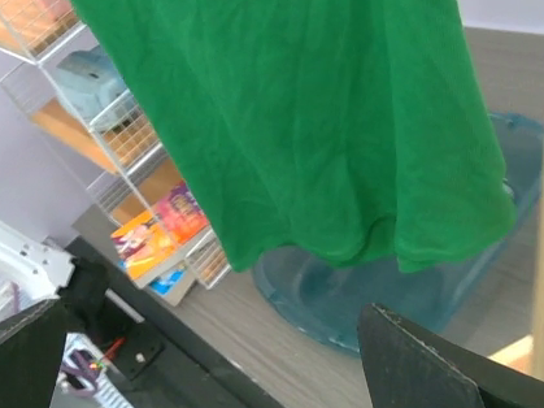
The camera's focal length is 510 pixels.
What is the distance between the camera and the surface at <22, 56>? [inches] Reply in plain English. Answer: That's 19.0 in.
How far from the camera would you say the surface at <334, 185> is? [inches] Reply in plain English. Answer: About 15.4 in from the camera.
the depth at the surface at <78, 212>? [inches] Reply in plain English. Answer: Looks like 38.1 in.
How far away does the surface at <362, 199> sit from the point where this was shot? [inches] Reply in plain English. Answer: About 16.2 in.
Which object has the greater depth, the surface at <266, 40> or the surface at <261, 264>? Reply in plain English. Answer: The surface at <261, 264>, it's more distant.
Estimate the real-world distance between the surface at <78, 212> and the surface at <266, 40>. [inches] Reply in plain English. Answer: approx 29.8 in
